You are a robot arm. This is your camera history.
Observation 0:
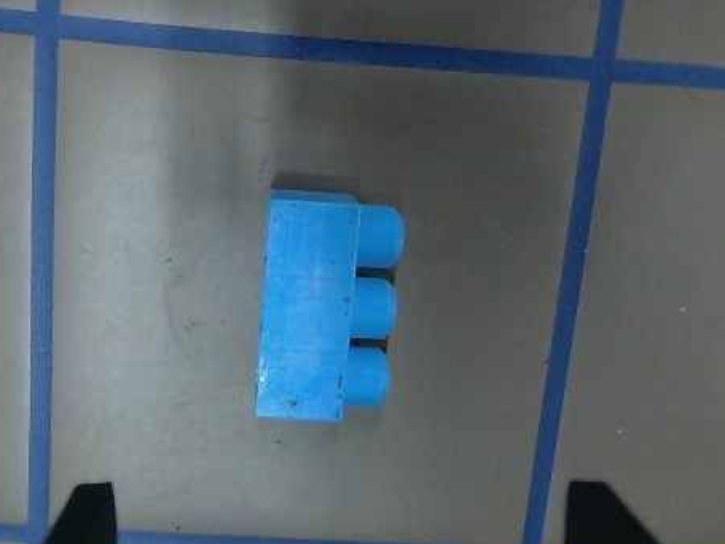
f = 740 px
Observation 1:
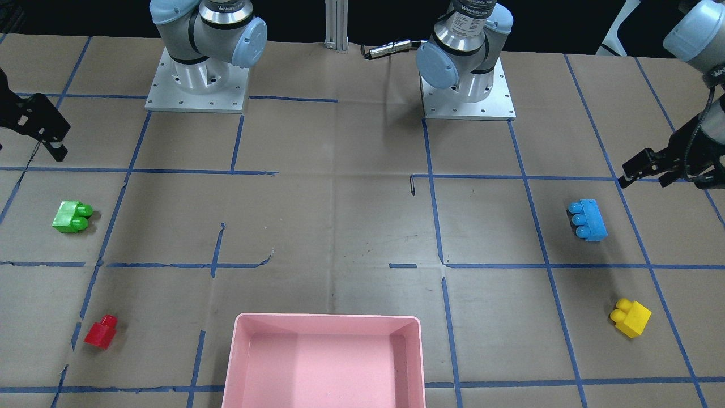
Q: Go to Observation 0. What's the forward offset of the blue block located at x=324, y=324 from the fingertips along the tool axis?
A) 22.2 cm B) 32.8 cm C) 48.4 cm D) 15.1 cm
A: D)
